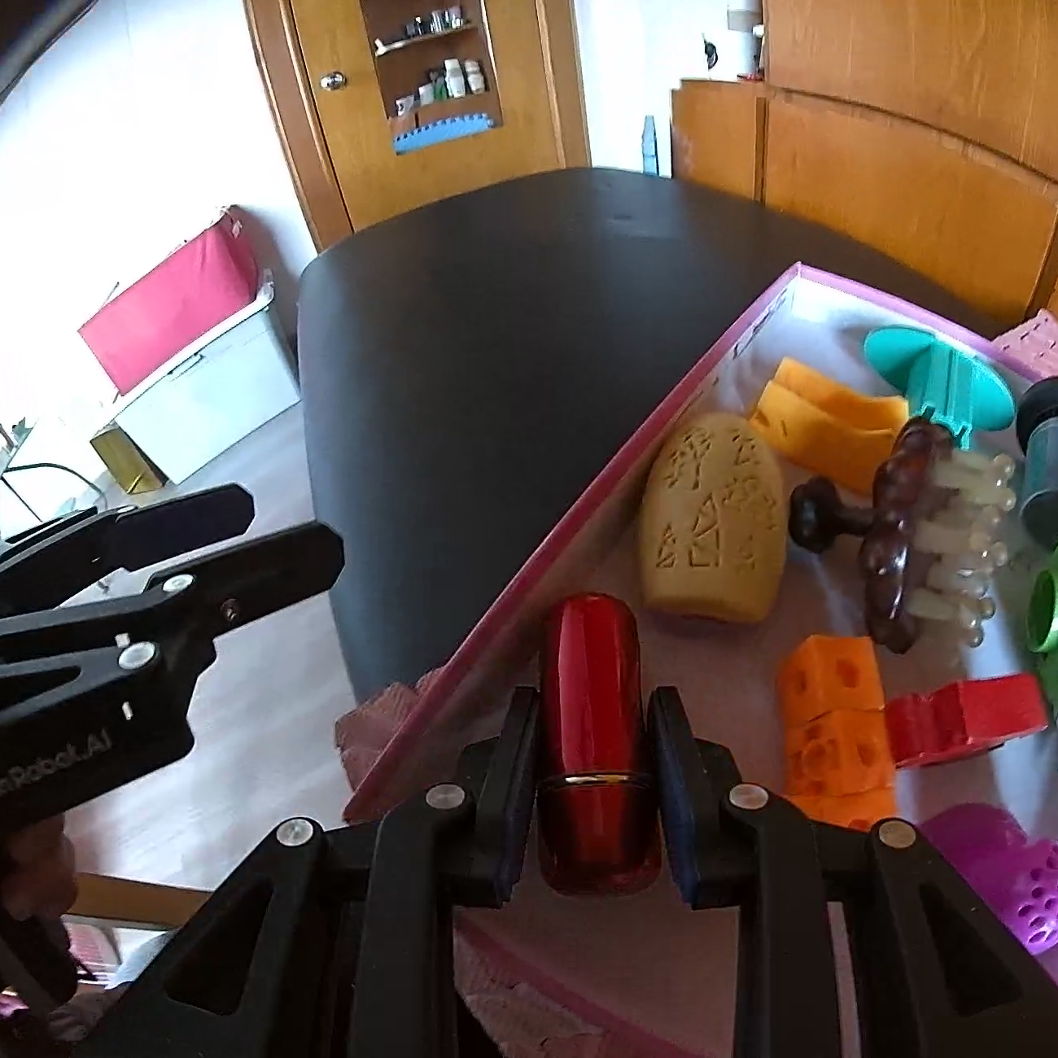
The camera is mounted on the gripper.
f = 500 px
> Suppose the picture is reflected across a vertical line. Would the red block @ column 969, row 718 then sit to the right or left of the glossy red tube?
left
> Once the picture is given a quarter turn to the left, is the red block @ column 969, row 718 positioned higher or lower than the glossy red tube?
higher
